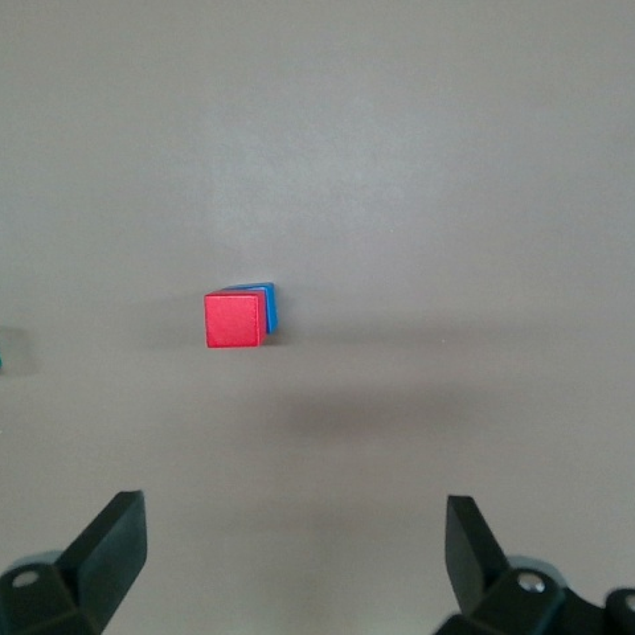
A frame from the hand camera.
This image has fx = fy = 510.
Please say if the red block is on the left or right of the tool.

left

What advance is still needed to bring the fingertips level with the red block? Use cm. Digits only.

30

